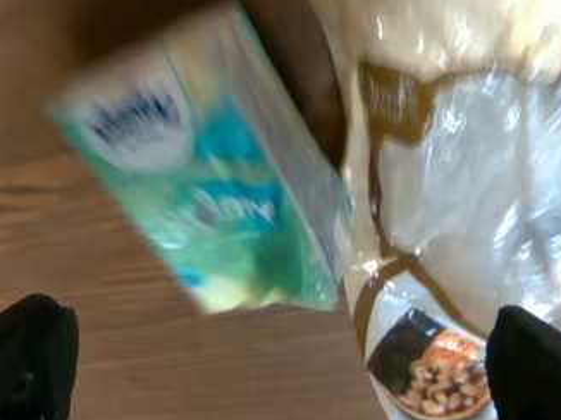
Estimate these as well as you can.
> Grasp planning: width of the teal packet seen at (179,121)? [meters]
0.052 meters
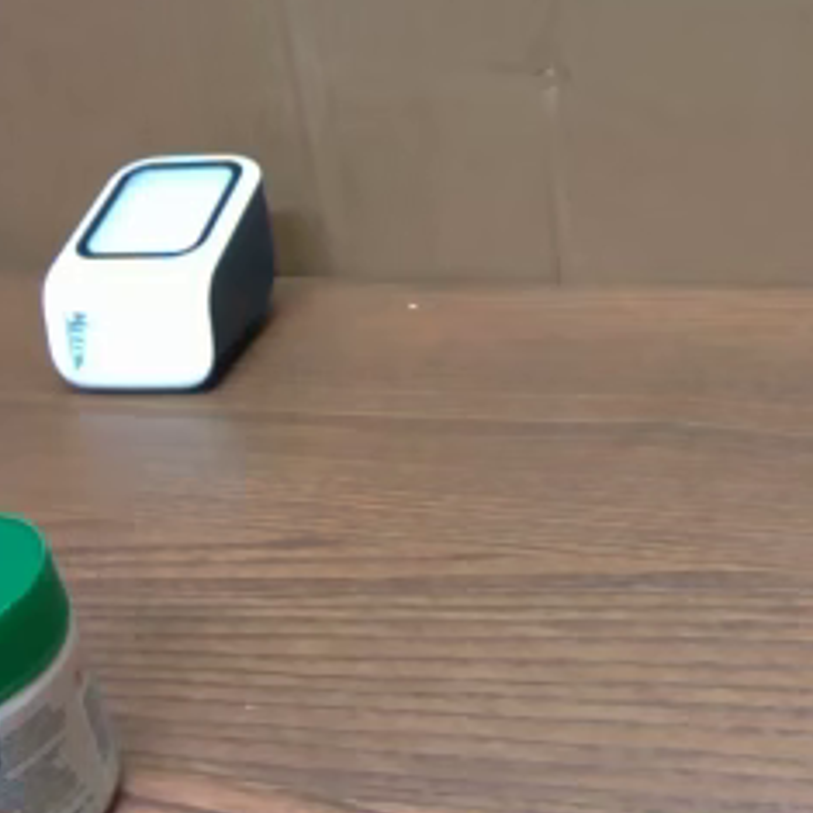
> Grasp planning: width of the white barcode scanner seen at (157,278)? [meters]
0.111 meters
